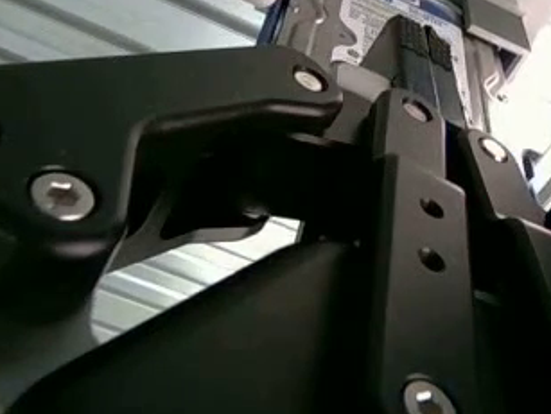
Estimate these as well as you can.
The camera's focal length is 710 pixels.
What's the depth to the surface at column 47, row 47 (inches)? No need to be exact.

16

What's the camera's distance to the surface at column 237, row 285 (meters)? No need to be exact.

0.08

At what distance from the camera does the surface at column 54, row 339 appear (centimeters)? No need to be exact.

8

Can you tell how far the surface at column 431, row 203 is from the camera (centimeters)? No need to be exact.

10

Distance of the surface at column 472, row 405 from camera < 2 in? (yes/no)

no

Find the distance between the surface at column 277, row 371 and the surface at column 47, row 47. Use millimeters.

376

